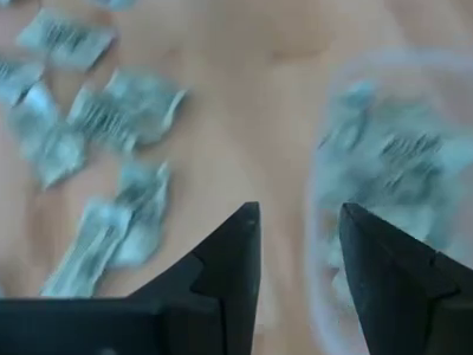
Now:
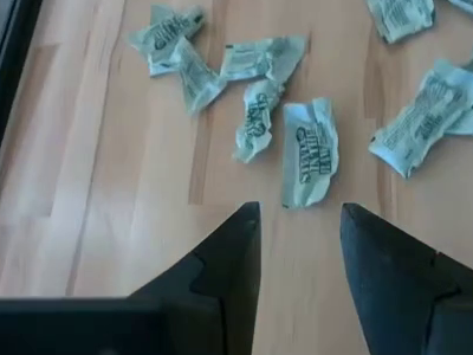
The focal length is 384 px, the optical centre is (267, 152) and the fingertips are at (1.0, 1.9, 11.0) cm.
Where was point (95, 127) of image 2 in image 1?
out of view
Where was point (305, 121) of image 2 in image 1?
out of view
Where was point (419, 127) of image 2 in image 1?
[79, 269]
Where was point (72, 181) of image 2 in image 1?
out of view
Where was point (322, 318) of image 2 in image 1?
out of view
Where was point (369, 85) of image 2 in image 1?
[32, 231]
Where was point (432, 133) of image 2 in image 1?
[94, 270]
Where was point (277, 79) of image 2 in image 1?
out of view
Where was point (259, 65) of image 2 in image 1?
out of view
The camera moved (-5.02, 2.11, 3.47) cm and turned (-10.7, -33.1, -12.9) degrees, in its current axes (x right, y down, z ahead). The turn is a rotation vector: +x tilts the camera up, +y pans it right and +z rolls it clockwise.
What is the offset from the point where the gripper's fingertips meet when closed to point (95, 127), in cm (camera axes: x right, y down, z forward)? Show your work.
Match in image 1: out of view, so can't triangulate
Depth ≈ 29.8 cm
Right of the camera = (x - centre x) × depth / focal length = (95 - 267) × 29.8 / 384 = -13.3 cm
Down from the camera = (y - centre y) × depth / focal length = (127 - 152) × 29.8 / 384 = -1.9 cm
Offset = (right, down, depth) - fingertips = (-13.3, -1.9, 29.8) - (1.0, 1.9, 11.0) = (-14.3, -3.8, 18.8) cm
Between the fingers? no
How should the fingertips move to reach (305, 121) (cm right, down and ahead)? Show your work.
Match in image 1: out of view, so can't triangulate
Depth ≈ 20.7 cm
Right of the camera = (x - centre x) × depth / focal length = (305 - 267) × 20.7 / 384 = 2.0 cm
Down from the camera = (y - centre y) × depth / focal length = (121 - 152) × 20.7 / 384 = -1.7 cm
Offset = (right, down, depth) - fingertips = (2.0, -1.7, 20.7) - (1.0, 1.9, 11.0) = (1.0, -3.6, 9.7) cm
Between the fingers? no
